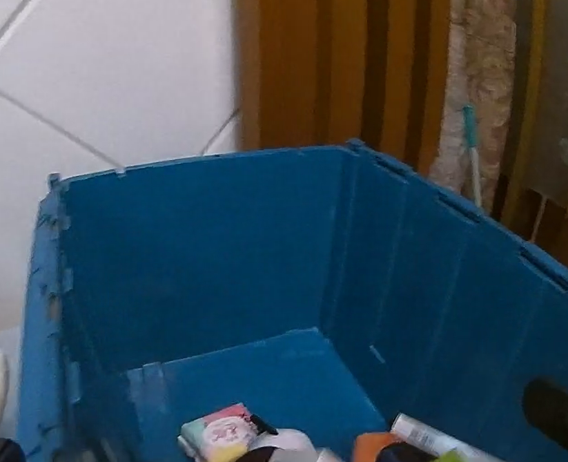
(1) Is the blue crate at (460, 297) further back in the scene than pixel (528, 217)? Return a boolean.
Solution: False
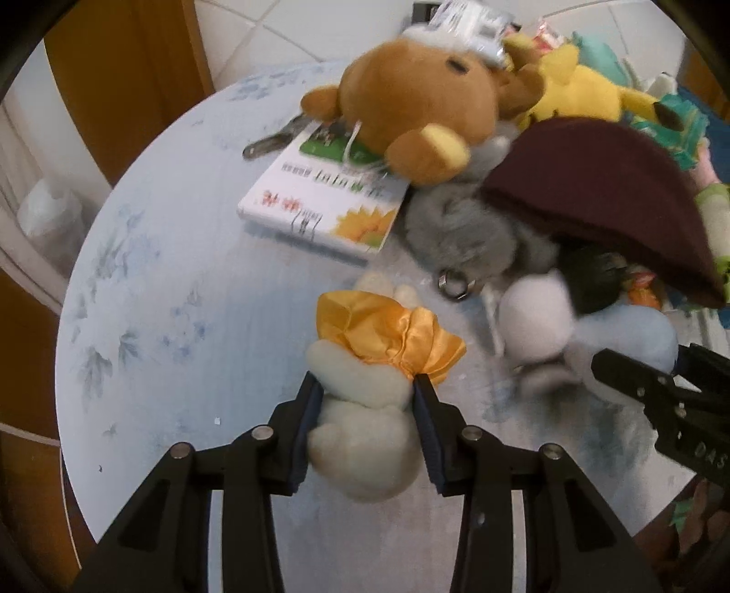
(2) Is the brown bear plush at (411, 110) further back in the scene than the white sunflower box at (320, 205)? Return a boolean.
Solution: False
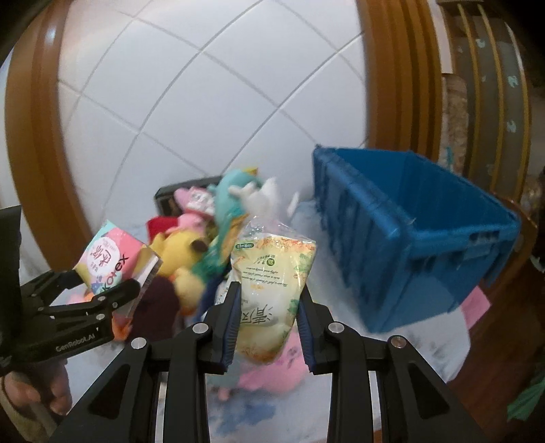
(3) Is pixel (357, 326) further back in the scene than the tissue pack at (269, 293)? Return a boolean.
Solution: True
